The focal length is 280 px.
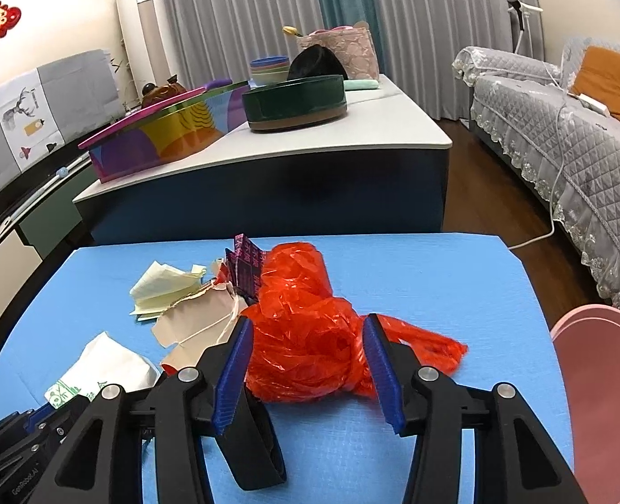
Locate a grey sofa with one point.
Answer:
(576,150)

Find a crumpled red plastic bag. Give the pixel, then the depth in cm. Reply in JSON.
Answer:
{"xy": [303, 320], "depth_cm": 12.3}

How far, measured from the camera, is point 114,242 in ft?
1.309

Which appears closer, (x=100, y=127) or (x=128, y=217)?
(x=128, y=217)

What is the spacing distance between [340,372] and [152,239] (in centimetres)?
35.7

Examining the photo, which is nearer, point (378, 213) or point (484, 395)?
point (484, 395)

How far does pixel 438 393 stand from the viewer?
0.213 feet

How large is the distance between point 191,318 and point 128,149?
306 mm

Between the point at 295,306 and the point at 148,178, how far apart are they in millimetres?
292

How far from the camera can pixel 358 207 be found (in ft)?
0.903

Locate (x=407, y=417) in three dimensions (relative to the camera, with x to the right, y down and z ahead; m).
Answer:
(0.026, 0.045, 0.061)

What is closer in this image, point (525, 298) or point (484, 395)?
point (484, 395)

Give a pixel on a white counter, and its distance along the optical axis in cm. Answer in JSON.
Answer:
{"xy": [397, 132], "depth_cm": 25.2}

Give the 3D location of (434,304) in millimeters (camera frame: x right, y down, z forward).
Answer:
(102, 43, 207)

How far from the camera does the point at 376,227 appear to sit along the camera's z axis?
28.7 centimetres

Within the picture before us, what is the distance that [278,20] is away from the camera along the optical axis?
4.804 feet

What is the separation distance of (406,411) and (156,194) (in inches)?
14.24

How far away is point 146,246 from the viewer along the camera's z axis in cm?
36.3

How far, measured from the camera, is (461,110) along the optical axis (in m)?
1.645

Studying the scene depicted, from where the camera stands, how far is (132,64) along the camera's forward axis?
1.326m

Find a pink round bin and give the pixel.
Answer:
[607,410]
